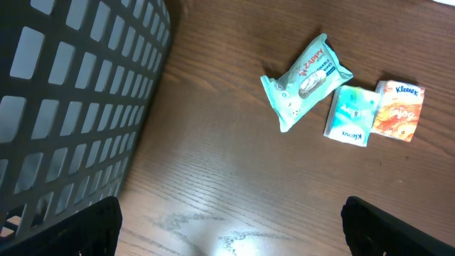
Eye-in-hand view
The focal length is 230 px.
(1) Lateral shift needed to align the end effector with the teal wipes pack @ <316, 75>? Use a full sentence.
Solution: The sideways correction needed to align the end effector with the teal wipes pack @ <316, 75> is 0.112 meters to the right.
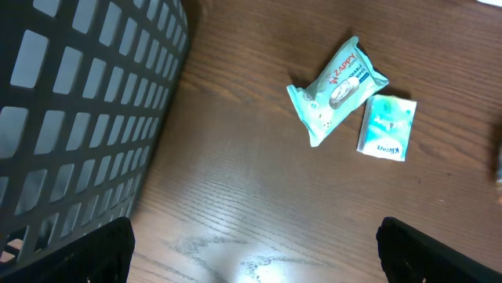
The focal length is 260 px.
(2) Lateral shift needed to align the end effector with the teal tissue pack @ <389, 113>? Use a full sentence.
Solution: The sideways correction needed to align the end effector with the teal tissue pack @ <389, 113> is 0.163 meters to the right.
